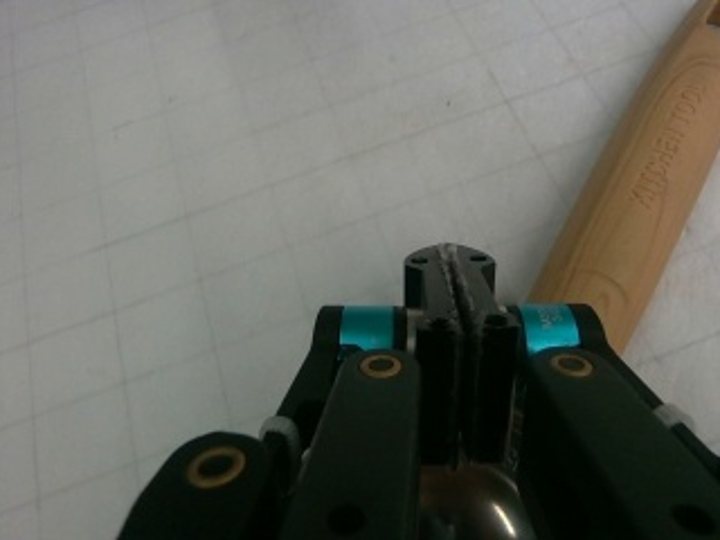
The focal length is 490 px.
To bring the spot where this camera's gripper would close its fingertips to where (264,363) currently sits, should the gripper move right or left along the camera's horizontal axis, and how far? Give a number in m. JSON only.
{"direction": "left", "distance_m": 0.039}

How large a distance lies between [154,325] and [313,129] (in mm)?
69

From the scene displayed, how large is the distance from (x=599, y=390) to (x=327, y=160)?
99 millimetres

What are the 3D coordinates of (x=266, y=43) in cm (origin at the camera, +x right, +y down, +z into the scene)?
(-3.0, -7.3, 15.9)

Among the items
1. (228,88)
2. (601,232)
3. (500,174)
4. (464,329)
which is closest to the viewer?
(464,329)

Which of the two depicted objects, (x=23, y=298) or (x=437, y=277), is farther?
(x=23, y=298)

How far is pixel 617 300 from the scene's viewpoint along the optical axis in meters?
0.099

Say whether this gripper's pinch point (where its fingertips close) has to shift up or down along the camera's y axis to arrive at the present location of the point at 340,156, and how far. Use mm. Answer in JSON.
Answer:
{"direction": "up", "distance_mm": 38}

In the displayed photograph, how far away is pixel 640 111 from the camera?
116mm

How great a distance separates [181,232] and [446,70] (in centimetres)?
9.0

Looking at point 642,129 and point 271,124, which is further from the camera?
point 271,124

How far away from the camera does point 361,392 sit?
0.061 m

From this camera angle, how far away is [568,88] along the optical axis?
0.442 ft

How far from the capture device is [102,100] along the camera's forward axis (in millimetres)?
161

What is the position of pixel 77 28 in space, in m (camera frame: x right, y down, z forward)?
(-0.098, -0.084, 0.176)

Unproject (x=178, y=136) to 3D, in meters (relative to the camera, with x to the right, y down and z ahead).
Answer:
(-0.054, -0.040, 0.150)

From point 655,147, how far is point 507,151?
0.036 m

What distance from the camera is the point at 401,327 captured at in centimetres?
7.6

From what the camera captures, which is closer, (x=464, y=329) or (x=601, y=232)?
(x=464, y=329)

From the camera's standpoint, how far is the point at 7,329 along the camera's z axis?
135 mm

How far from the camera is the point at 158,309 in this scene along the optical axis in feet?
0.425

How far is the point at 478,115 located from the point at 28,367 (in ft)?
0.446

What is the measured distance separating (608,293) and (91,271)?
131mm

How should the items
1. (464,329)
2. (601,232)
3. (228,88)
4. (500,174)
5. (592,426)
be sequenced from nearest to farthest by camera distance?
(592,426)
(464,329)
(601,232)
(500,174)
(228,88)

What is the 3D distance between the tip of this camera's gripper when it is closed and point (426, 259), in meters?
0.022

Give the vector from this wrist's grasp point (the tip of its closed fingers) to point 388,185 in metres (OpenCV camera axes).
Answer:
(-0.009, -0.029, 0.021)

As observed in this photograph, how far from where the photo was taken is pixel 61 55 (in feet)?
0.565
